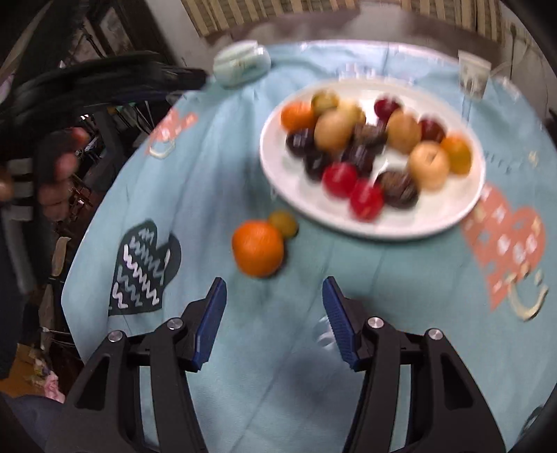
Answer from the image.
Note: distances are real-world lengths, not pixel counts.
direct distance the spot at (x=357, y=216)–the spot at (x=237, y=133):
0.228 m
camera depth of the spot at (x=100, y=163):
1.468 m
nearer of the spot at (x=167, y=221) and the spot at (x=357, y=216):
the spot at (x=357, y=216)
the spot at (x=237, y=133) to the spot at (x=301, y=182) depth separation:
0.087 m
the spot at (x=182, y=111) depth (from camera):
0.398 m
